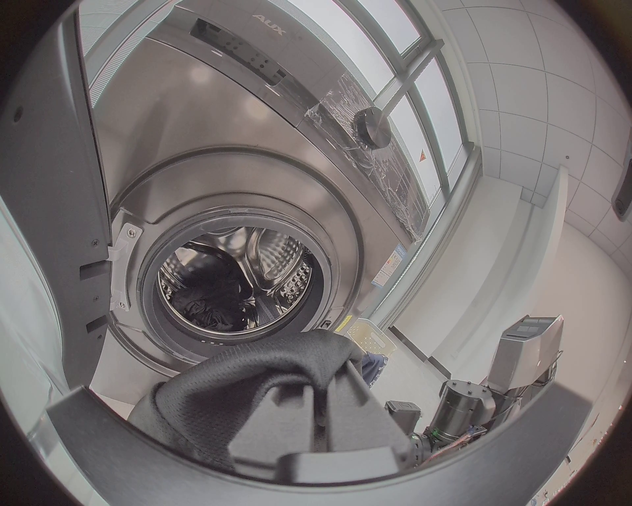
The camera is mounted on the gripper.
Q1. What distance is the point at (243, 274) from the camera at? In metres, please. No need to be exact.
A1. 0.5 m

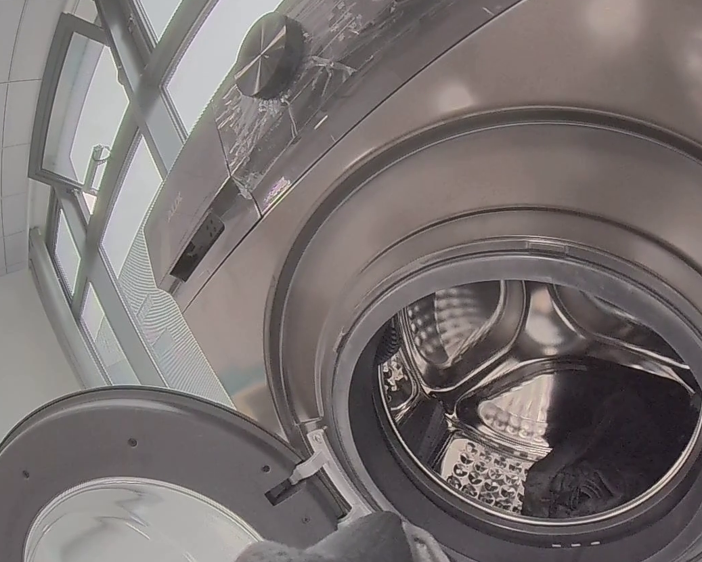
Q2. What distance is the point at (496, 445) from the camera at? In metres, please. No need to be exact.
A2. 0.5 m

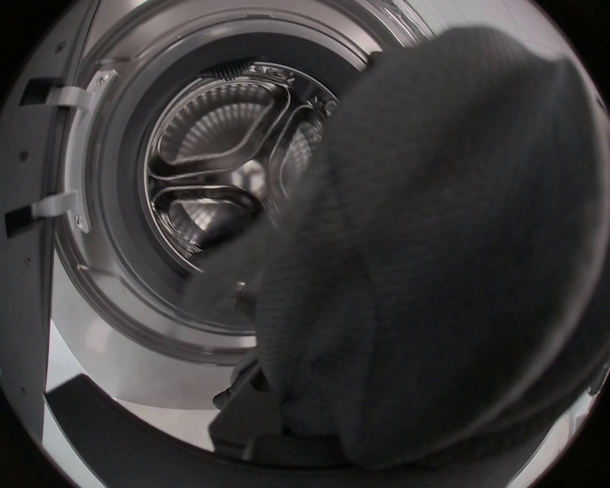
Q3. What distance is the point at (279, 174) from the camera at? In metres, please. No need to be exact.
A3. 0.4 m

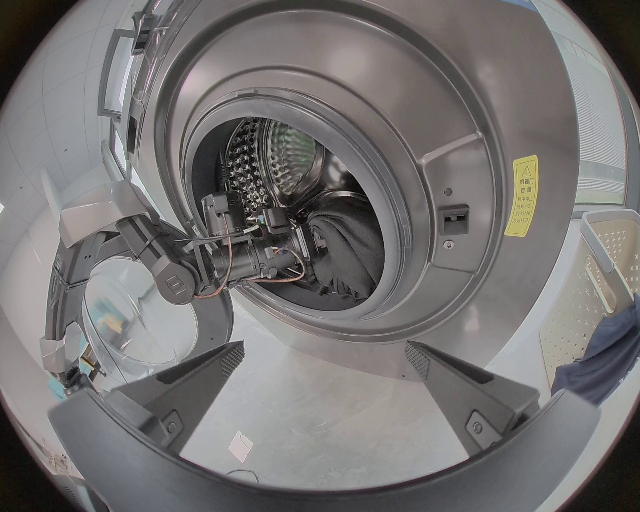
Q4. What distance is the point at (389, 200) from the camera at? In metres, please. No need to be exact.
A4. 0.1 m

